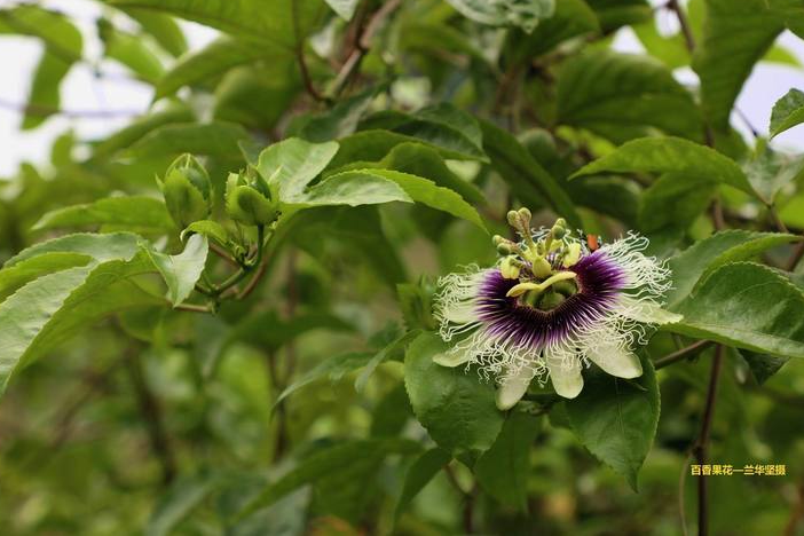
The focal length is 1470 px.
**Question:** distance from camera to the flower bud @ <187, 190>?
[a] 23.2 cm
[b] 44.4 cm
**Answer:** [b] 44.4 cm

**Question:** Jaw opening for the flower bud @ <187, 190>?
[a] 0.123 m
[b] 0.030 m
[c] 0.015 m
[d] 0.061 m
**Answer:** [c] 0.015 m

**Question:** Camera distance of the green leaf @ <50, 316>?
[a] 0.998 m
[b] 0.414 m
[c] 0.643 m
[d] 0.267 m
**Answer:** [b] 0.414 m

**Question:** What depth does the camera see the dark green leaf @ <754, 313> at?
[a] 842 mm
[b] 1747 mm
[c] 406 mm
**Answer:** [c] 406 mm

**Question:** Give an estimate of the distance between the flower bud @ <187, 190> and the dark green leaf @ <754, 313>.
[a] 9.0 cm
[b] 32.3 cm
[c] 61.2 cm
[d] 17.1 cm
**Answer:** [d] 17.1 cm

